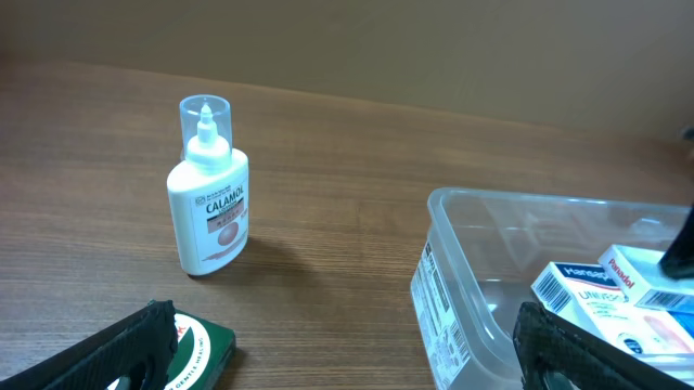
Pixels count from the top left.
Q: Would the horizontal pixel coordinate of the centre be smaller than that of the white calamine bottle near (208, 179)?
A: no
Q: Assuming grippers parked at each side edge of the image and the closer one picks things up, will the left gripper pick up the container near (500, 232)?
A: no
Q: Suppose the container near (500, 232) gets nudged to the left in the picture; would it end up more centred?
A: yes
